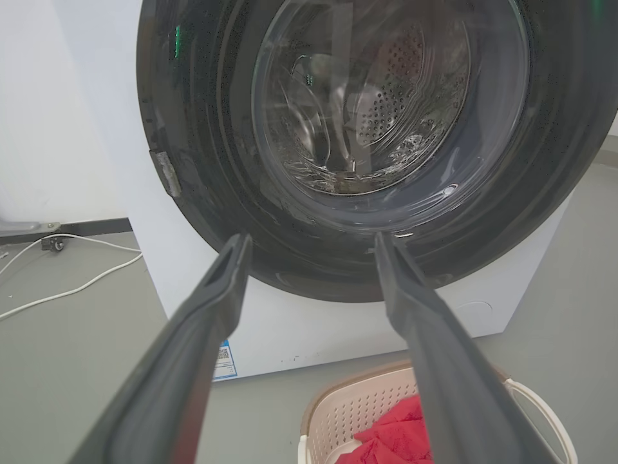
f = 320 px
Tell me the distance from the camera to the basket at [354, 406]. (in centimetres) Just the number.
46.7
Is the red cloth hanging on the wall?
No, it's lying in the basket on the floor.
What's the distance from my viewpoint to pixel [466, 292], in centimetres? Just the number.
54.3
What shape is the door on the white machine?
Round, like a circle
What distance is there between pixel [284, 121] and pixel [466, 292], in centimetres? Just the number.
42.3
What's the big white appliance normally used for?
Washing clothes
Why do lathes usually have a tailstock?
It supports the free end of a long workpiece so it doesn't flex or wobble.
